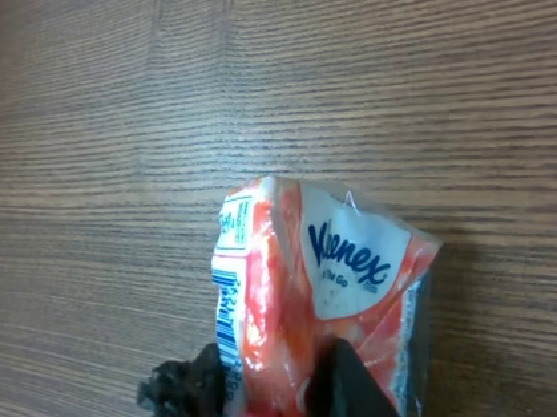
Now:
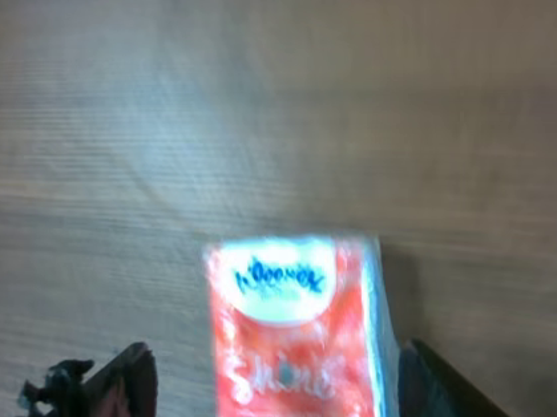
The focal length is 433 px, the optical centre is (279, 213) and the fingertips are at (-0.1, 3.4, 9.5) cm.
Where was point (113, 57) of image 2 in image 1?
[111, 61]
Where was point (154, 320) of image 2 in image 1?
[143, 329]
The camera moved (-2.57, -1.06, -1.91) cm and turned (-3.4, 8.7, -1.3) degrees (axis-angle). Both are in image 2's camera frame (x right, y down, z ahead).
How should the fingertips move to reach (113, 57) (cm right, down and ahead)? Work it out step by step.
Same point in image 1: (111, 61)
Lens distortion: small
With the camera's turn undone = (111, 61) rotated by (3.4, -8.7, 1.3) degrees = (29, 14)
Shift in x = 29 − 113 = -84 px
Pixels from centre = 29 − 279 = -250 px
Depth = (focal length × move right − pixels from centre × move ahead) / shift = (433 × (-2.57) − (-250) × (-1.91)) / (-84) = (-1112.81 − 477.5) / (-84) = -1590.31 / (-84) = 18.9 cm
Right of the camera = (x − centre x) × depth / focal length = (113 − 279) × 18.9 / 433 = -7.2 cm
Down from the camera = (y − centre y) × depth / focal length = (57 − 213) × 18.9 / 433 = -6.8 cm
Offset = (right, down, depth) − fingertips = (-7.2, -6.8, 18.9) − (-0.1, 3.4, 9.5) = (-7.1, -10.2, 9.4) cm
Between the fingers? no
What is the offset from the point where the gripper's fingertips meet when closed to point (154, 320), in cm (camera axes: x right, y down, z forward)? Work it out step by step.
Same point in image 1: (143, 329)
Lens distortion: small
With the camera's turn undone = (143, 329) rotated by (3.4, -8.7, 1.3) degrees = (67, 304)
Shift in x = 67 − 154 = -87 px
Pixels from centre = 67 − 279 = -212 px
Depth = (focal length × move right − pixels from centre × move ahead) / shift = (433 × (-2.57) − (-212) × (-1.91)) / (-87) = (-1112.81 − 404.92) / (-87) = -1517.73 / (-87) = 17.4 cm
Right of the camera = (x − centre x) × depth / focal length = (154 − 279) × 17.4 / 433 = -5.0 cm
Down from the camera = (y − centre y) × depth / focal length = (320 − 213) × 17.4 / 433 = 4.3 cm
Offset = (right, down, depth) − fingertips = (-5.0, 4.3, 17.4) − (-0.1, 3.4, 9.5) = (-4.9, 0.9, 7.9) cm
Between the fingers? no
